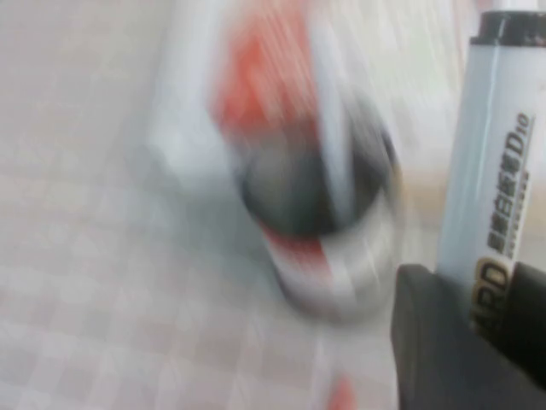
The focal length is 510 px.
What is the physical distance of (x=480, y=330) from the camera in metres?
0.09

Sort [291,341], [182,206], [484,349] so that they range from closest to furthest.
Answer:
[484,349]
[291,341]
[182,206]

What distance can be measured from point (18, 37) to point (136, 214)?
0.31 m

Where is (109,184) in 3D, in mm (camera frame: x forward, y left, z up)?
(466, 141, 23)

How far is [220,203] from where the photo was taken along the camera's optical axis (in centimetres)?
43.0

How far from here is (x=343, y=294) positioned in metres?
0.34

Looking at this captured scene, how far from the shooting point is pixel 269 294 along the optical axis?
379mm

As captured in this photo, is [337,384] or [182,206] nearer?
[337,384]

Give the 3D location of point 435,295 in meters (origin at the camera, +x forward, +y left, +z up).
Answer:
(0.098, -0.032, -0.016)

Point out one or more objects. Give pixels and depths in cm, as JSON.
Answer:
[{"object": "holder", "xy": [320, 223], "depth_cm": 28.8}]

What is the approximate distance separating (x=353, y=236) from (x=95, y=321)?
216 mm

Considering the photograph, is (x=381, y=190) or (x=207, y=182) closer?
(x=381, y=190)

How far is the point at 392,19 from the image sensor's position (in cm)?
39.6

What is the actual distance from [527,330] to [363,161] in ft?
0.68

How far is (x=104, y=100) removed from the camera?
1.713ft

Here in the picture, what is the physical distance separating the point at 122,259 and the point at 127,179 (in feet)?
0.26

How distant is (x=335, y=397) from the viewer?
33.0cm

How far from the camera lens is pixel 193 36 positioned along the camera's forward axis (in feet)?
1.51
